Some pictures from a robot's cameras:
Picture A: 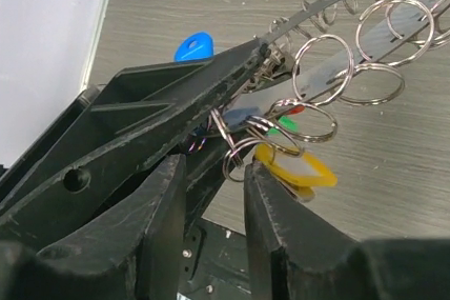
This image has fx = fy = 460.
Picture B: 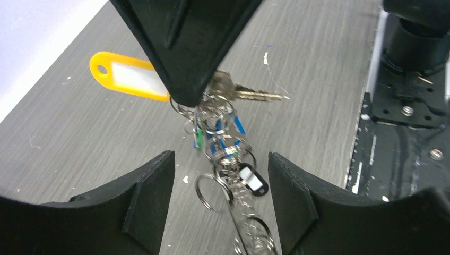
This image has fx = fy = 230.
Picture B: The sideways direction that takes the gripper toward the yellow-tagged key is left.
